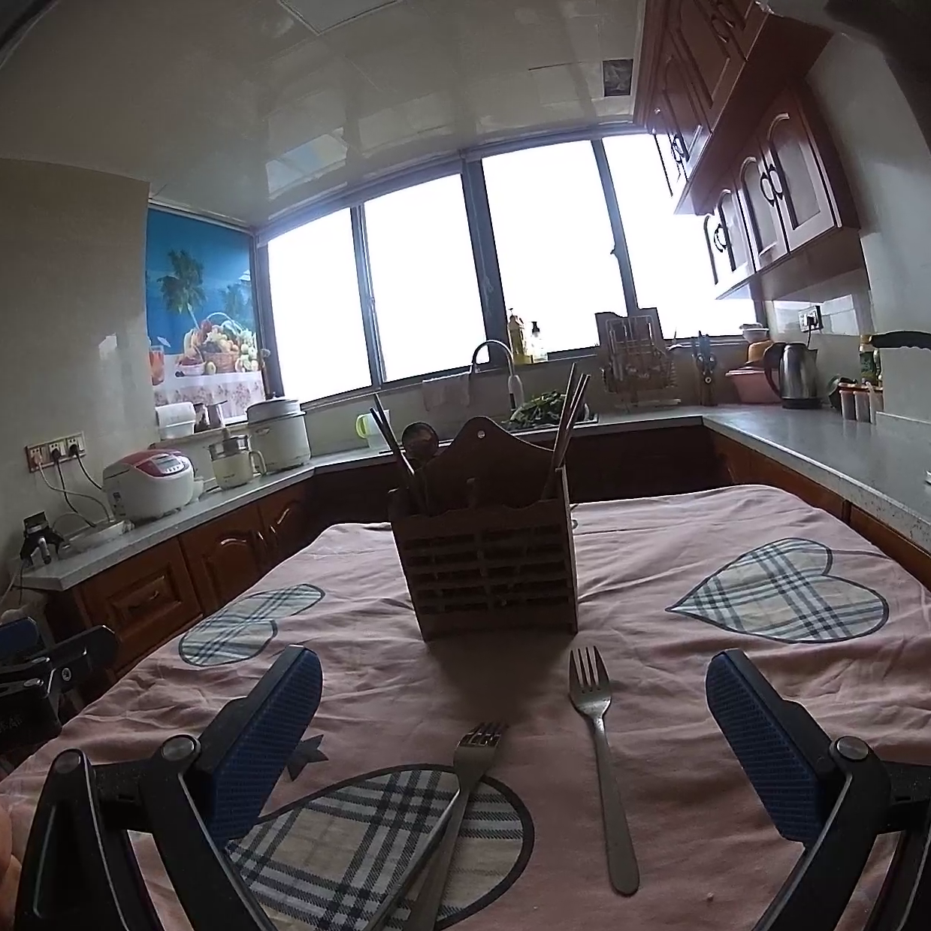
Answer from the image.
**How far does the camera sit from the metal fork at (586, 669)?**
about 31.4 centimetres

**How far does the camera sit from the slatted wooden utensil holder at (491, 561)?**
about 37.8 centimetres

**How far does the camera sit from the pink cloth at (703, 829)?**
about 17.0 centimetres

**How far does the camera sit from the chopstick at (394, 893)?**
about 15.5 centimetres

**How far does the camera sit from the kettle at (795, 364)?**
about 127.2 centimetres

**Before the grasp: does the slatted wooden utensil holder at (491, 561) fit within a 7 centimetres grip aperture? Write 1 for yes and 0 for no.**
0

